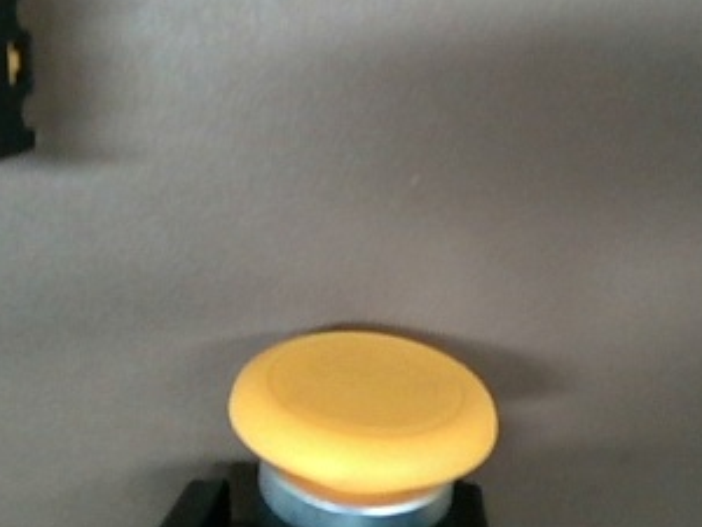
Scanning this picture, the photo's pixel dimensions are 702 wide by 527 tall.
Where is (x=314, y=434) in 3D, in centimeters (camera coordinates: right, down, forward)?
(-0.5, 2.5, 13.4)

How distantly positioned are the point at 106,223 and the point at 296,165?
0.03 m

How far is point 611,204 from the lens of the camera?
0.14m

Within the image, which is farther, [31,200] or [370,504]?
[31,200]

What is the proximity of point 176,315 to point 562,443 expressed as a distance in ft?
0.23

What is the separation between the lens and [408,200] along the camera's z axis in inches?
5.78

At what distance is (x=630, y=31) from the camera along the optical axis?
13.5cm

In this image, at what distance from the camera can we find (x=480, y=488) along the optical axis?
0.523 feet

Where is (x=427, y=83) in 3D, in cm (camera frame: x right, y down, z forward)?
(1.2, -2.9, 14.1)

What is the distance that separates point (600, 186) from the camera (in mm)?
142

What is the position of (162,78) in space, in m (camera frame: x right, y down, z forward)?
(-0.030, -0.030, 0.147)

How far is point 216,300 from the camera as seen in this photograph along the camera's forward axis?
6.15 inches

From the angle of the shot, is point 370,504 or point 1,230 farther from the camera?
point 1,230

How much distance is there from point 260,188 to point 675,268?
2.69 inches

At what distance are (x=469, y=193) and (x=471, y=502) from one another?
51 mm

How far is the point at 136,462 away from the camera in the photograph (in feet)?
0.55

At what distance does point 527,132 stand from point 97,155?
0.233 ft

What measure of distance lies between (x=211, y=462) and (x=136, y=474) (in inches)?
0.56

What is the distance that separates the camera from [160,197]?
0.15m

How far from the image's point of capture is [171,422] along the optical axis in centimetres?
16.4

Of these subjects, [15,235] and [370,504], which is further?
[15,235]
